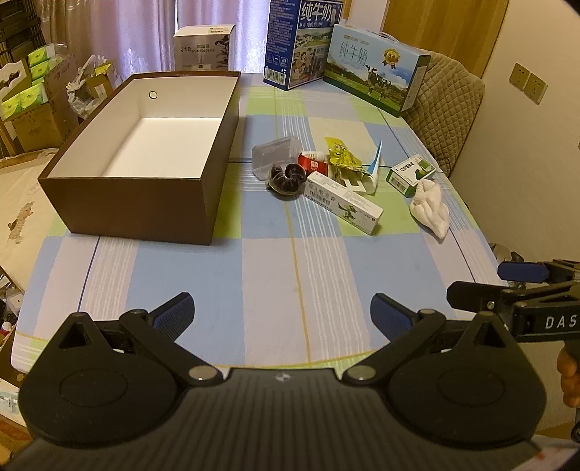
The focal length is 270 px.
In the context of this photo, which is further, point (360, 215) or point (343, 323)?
point (360, 215)

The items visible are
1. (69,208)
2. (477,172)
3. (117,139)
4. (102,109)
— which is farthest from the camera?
(477,172)

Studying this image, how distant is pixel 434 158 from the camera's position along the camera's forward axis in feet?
3.18

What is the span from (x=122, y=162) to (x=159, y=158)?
2.97 inches

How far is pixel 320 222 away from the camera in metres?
0.40

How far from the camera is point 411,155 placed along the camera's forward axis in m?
0.56

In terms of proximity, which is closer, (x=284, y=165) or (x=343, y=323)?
(x=343, y=323)

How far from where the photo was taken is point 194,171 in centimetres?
43.3

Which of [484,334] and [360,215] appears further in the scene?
[360,215]

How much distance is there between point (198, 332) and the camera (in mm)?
275

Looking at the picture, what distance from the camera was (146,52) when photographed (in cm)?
122.9

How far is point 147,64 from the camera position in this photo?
4.254 ft

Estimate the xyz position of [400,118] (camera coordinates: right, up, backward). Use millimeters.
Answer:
(329, 318, -667)

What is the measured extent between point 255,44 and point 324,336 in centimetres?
163.2

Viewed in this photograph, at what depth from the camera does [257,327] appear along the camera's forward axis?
0.29m

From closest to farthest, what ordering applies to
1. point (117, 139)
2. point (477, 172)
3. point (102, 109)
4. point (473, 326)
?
1. point (473, 326)
2. point (102, 109)
3. point (117, 139)
4. point (477, 172)

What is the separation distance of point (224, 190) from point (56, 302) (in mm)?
310

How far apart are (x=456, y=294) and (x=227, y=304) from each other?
24.0cm

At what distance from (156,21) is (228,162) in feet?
4.63

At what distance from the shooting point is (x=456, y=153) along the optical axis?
0.95 metres

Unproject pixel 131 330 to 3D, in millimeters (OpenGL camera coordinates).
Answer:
(-50, -33, -74)

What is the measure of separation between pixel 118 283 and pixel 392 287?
1.185 ft

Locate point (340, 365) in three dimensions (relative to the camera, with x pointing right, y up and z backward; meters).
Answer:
(0.063, -0.149, -0.270)
